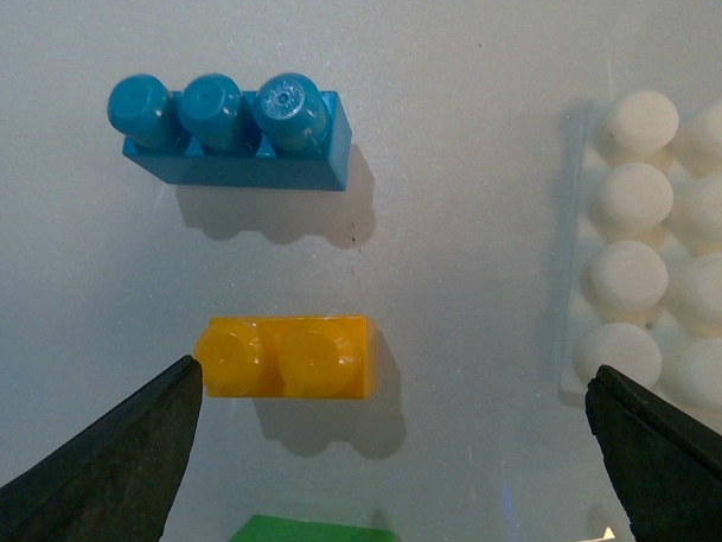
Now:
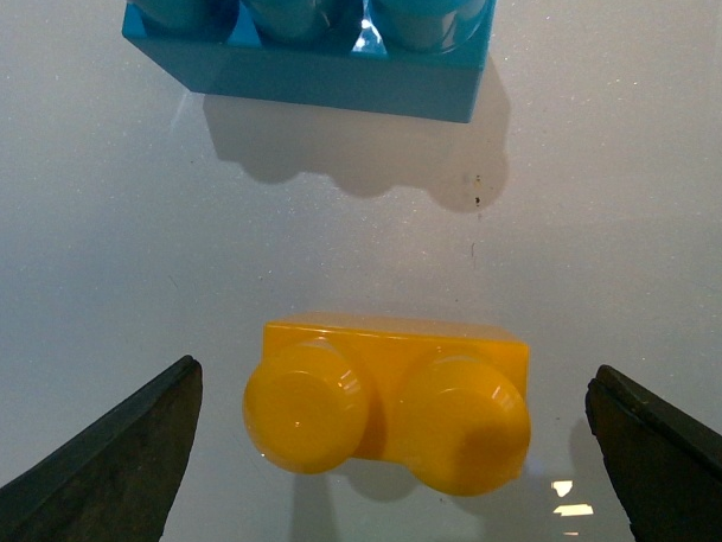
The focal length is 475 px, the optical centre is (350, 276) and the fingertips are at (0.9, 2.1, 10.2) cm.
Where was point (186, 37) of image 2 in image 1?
[160, 153]
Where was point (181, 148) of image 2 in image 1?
[162, 221]
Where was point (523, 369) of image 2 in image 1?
[363, 331]
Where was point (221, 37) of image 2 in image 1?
[181, 152]
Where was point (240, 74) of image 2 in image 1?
[195, 172]
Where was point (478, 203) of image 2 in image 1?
[357, 242]
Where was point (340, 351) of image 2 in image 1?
[254, 328]
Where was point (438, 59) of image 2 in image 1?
[304, 156]
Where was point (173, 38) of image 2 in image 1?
[153, 154]
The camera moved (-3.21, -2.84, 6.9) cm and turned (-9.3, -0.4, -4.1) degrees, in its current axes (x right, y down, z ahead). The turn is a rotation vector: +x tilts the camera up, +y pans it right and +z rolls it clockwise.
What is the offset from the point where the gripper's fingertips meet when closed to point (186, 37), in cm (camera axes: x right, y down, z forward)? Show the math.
Same point in image 1: (160, 153)
Lens distortion: small
Corrected for the turn = (160, 153) rotated by (9.3, 0.4, 4.1) degrees = (165, 53)
Shift in x = 165 - 186 = -21 px
Pixels from centre = 165 - 350 = -185 px
Depth = (focal length * move right - pixels from centre * move ahead) / shift = (475 * (-3.21) - (-185) * 6.9) / (-21) = (-1524.75 - (-1276.5)) / (-21) = -248.25 / (-21) = 11.8 cm
Right of the camera = (x - centre x) * depth / focal length = (186 - 350) * 11.8 / 475 = -4.1 cm
Down from the camera = (y - centre y) * depth / focal length = (37 - 276) * 11.8 / 475 = -5.9 cm
Offset = (right, down, depth) - fingertips = (-4.1, -5.9, 11.8) - (0.9, 2.1, 10.2) = (-5.0, -8.0, 1.6) cm
Would closing now pinch that exact spot? no
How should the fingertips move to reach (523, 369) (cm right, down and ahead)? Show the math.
Same point in image 1: (363, 331)
Lens distortion: small
Corrected for the turn = (363, 331) rotated by (9.3, 0.4, 4.1) degrees = (365, 255)
Shift in x = 365 - 523 = -158 px
Pixels from centre = 365 - 350 = 15 px
Depth = (focal length * move right - pixels from centre * move ahead) / shift = (475 * (-3.21) - 15 * 6.9) / (-158) = (-1524.75 - 103.5) / (-158) = -1628.25 / (-158) = 10.3 cm
Right of the camera = (x - centre x) * depth / focal length = (523 - 350) * 10.3 / 475 = 3.8 cm
Down from the camera = (y - centre y) * depth / focal length = (369 - 276) * 10.3 / 475 = 2.0 cm
Offset = (right, down, depth) - fingertips = (3.8, 2.0, 10.3) - (0.9, 2.1, 10.2) = (2.9, -0.1, 0.1) cm
Would closing now pinch that exact spot? maybe
